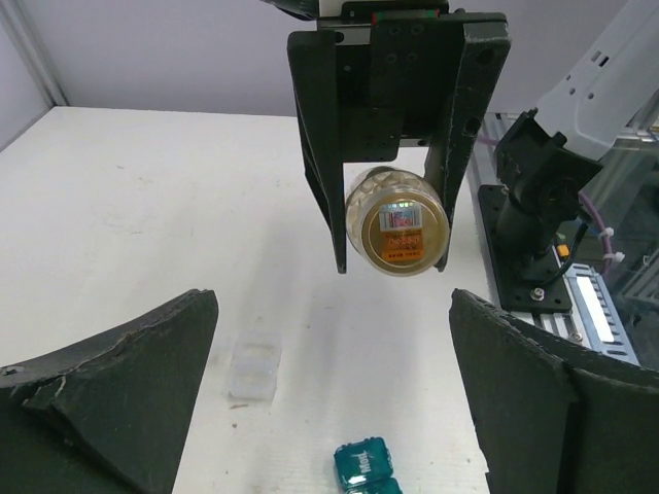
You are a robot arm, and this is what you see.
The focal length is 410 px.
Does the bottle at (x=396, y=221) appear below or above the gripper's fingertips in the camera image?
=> above
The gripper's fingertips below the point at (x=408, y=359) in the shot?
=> no
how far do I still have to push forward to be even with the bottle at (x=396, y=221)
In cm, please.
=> 3.9 cm
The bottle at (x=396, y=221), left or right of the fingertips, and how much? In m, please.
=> right by 0.028 m
